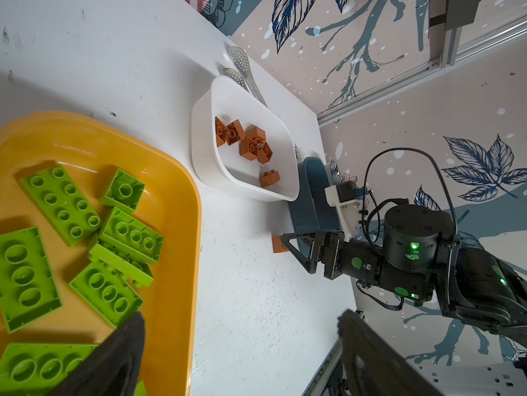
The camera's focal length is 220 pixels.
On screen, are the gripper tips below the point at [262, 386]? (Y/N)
N
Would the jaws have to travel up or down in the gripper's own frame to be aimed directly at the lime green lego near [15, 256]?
down
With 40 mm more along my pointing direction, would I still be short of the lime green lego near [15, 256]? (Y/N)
Y
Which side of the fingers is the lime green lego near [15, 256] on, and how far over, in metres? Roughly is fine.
0.17 to the left
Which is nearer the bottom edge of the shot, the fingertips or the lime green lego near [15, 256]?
the fingertips
